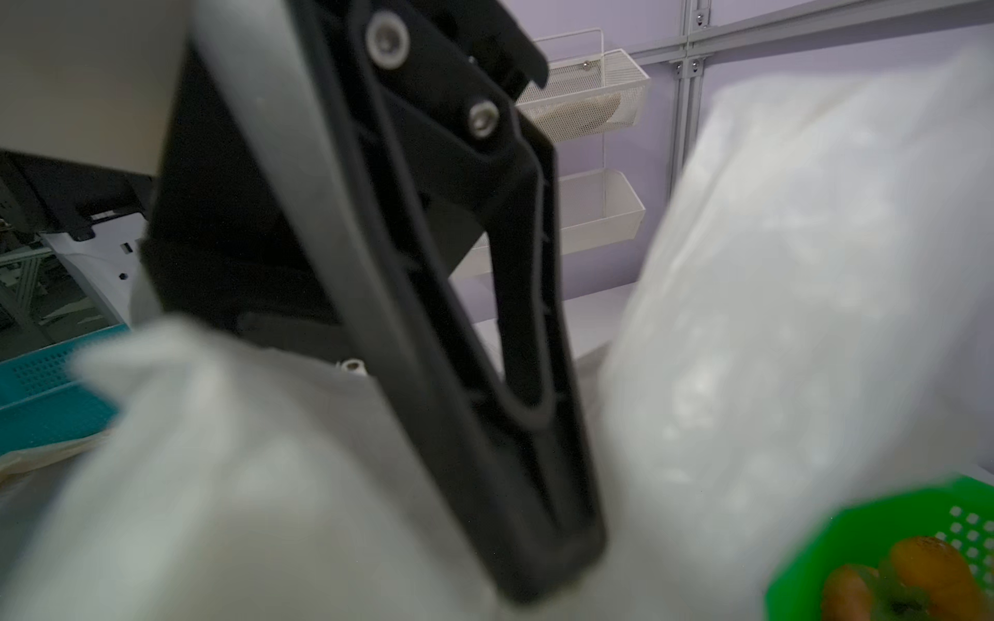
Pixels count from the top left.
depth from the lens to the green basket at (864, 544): 26.2 centimeters
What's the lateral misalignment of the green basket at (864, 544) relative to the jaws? 28.4 centimeters to the right
